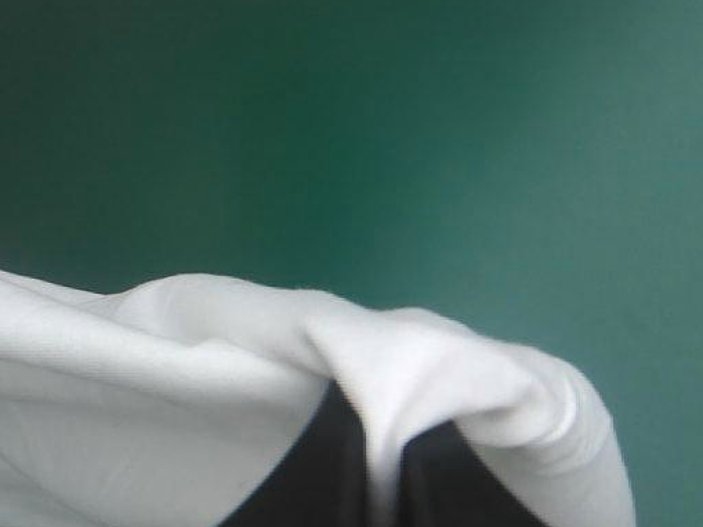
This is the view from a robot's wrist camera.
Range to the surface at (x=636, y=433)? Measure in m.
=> Approximately 0.394 m
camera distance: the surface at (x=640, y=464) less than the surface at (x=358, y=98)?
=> Yep
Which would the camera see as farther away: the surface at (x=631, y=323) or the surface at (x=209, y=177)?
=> The surface at (x=209, y=177)
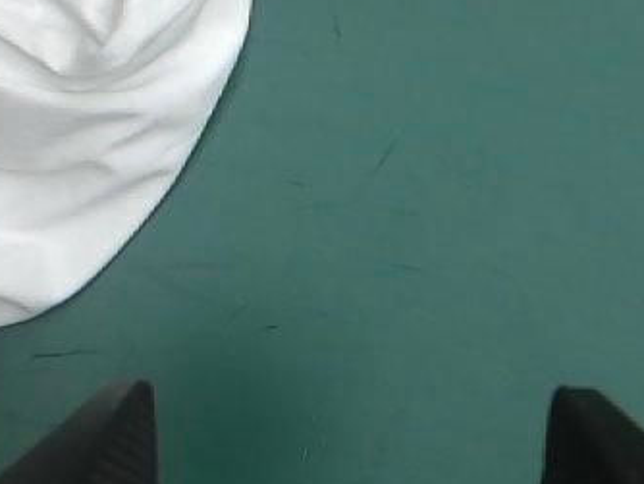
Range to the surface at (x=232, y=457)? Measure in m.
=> Approximately 0.351 m
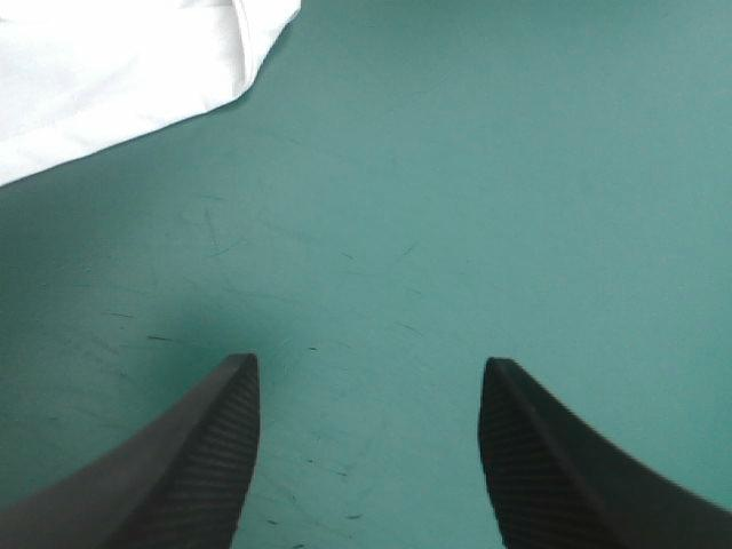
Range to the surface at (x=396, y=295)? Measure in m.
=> Approximately 0.329 m
